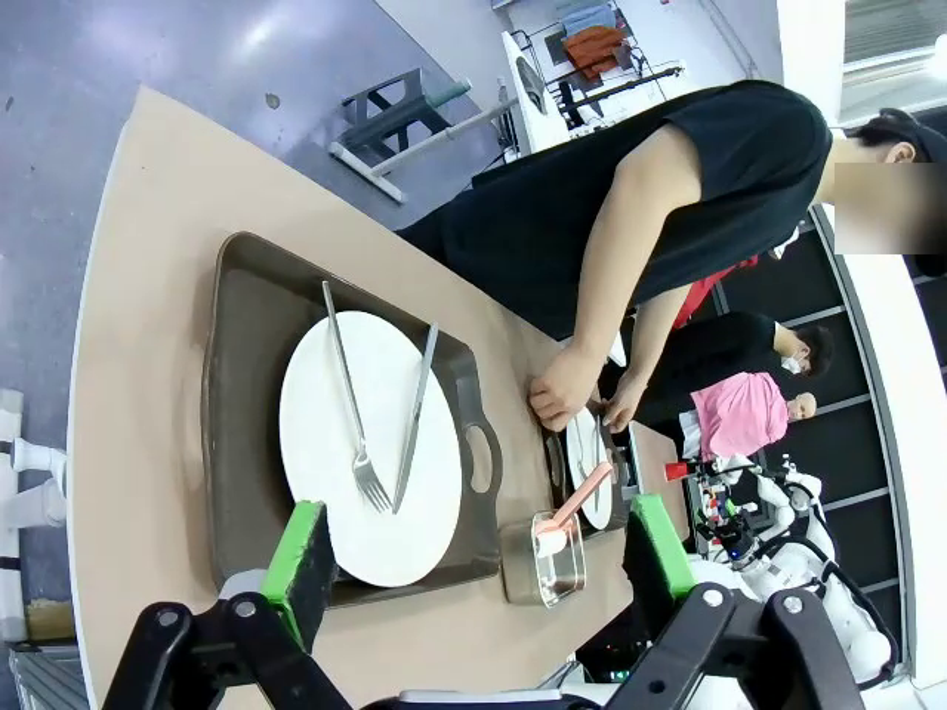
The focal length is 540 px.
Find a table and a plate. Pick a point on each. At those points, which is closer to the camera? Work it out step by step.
Table: pixel (135, 372), depth: about 30.8 cm
Plate: pixel (318, 445), depth: about 42.2 cm
Depths: 30.8 < 42.2
Closer to the camera: table
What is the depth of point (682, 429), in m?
3.078
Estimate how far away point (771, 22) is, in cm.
273.6
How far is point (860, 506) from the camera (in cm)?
329.2
